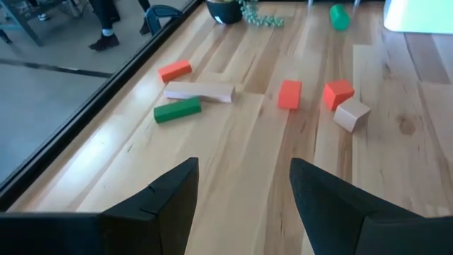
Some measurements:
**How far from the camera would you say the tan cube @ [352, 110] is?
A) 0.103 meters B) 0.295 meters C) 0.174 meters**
B) 0.295 meters

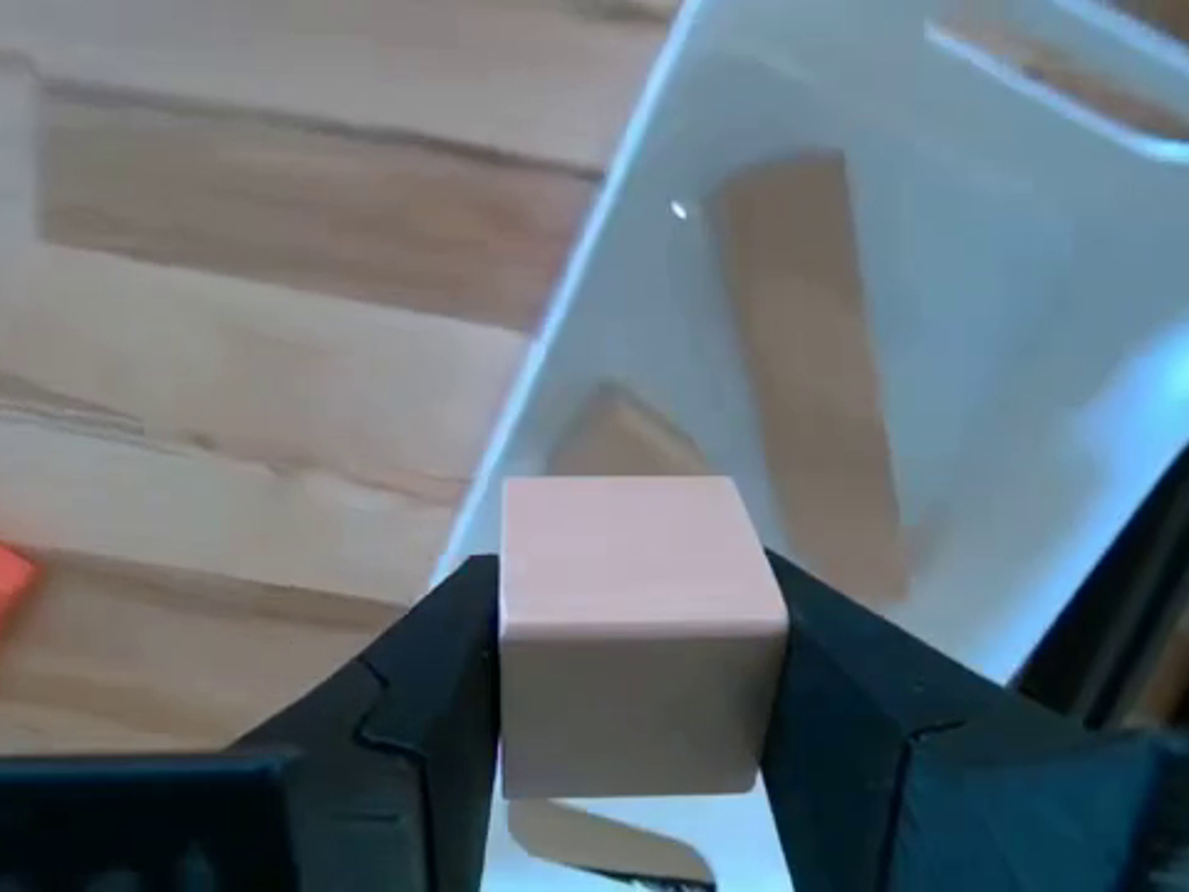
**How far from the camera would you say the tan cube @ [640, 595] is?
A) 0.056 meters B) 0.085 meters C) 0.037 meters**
B) 0.085 meters

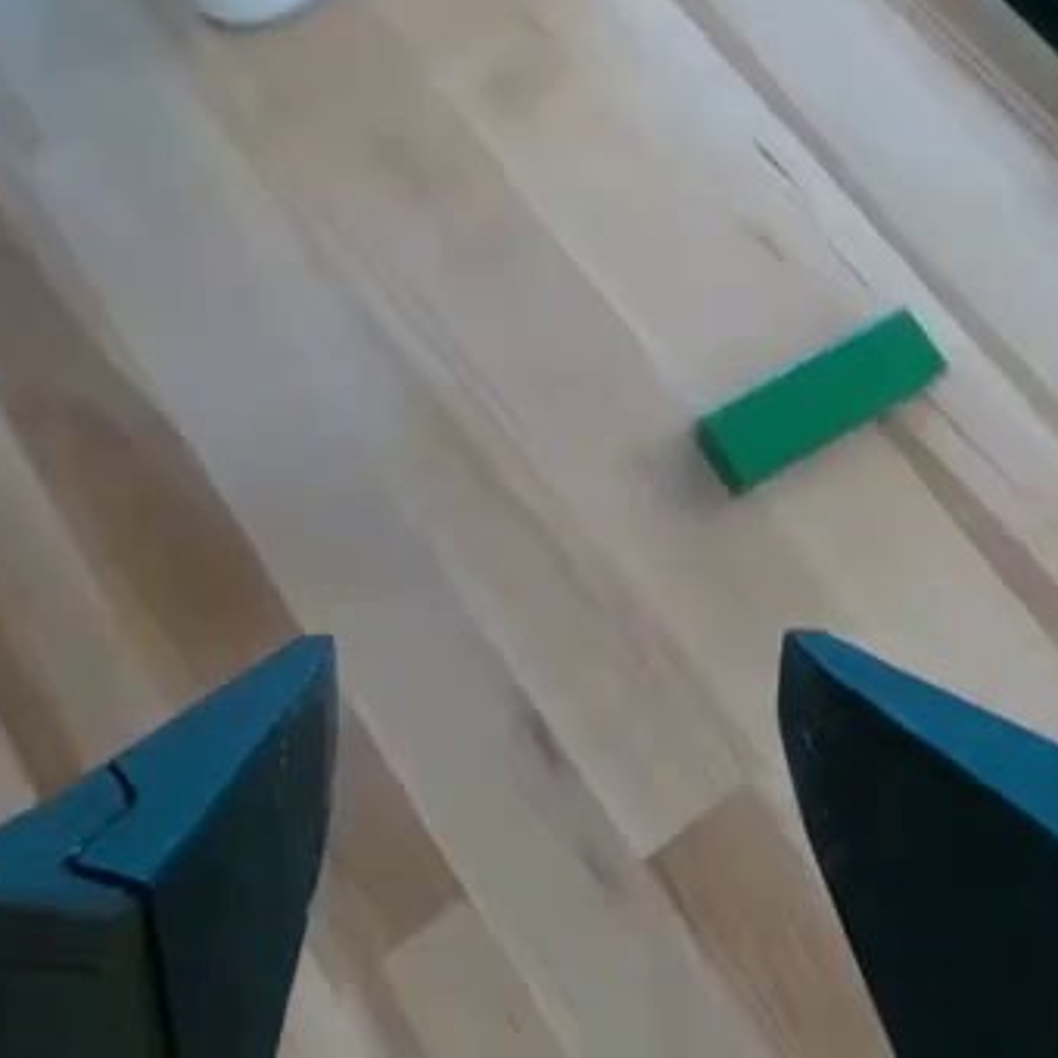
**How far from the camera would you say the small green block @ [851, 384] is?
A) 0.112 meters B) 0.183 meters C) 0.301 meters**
C) 0.301 meters

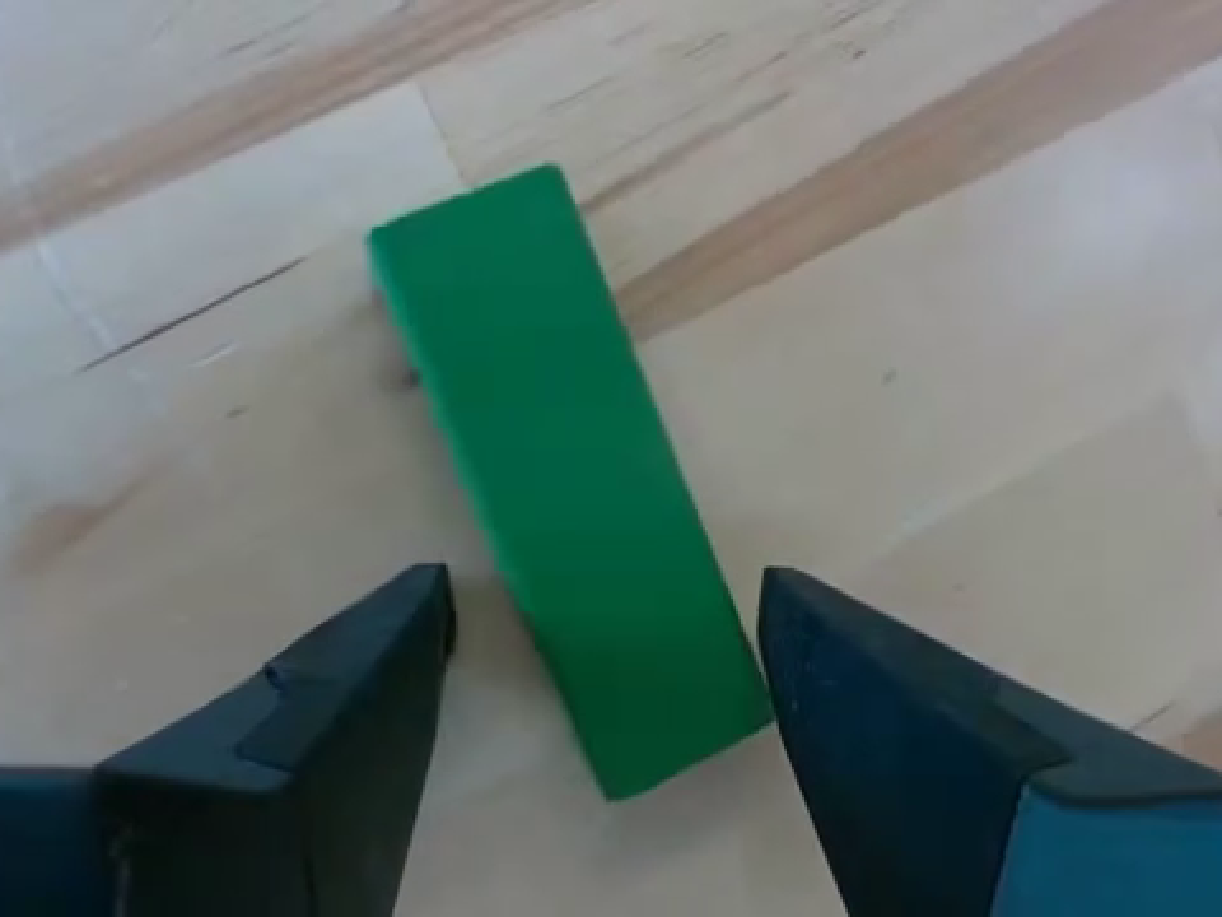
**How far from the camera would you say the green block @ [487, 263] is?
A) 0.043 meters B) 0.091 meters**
B) 0.091 meters

